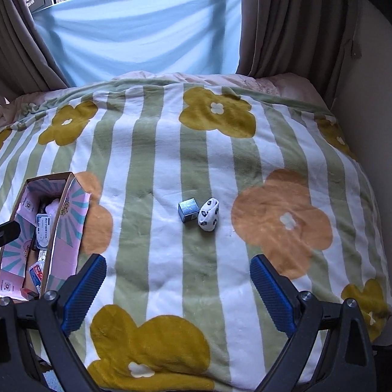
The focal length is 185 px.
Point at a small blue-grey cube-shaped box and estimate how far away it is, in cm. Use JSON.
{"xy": [188, 210], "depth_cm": 39.4}
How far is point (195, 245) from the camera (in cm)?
38.7
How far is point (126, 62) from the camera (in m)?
0.79
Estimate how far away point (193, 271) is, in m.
0.36
